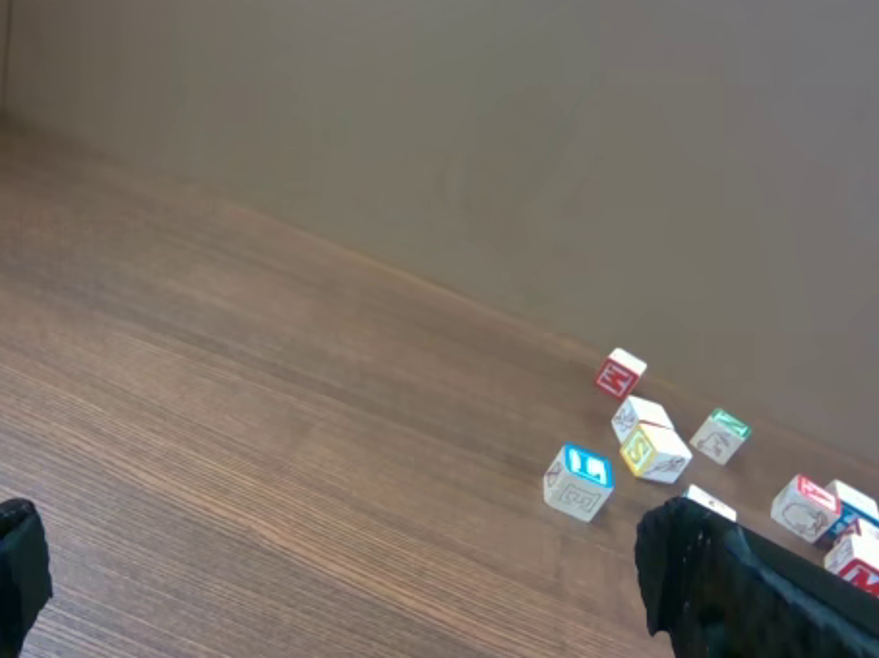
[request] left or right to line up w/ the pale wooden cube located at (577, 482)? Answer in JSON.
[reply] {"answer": "right"}
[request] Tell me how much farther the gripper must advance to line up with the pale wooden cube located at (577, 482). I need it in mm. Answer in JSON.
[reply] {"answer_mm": 225}
